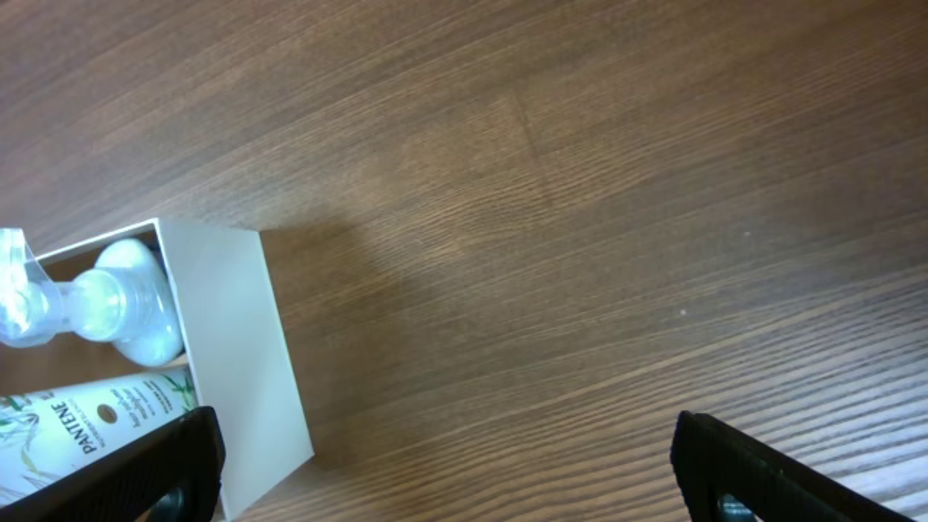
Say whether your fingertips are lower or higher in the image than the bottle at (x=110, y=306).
lower

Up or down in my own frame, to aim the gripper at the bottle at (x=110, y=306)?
down

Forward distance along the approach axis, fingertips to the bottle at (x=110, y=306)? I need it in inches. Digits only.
5.9

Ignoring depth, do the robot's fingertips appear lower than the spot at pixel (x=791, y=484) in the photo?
no

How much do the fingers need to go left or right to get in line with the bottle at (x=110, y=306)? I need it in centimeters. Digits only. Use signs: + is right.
-19.3

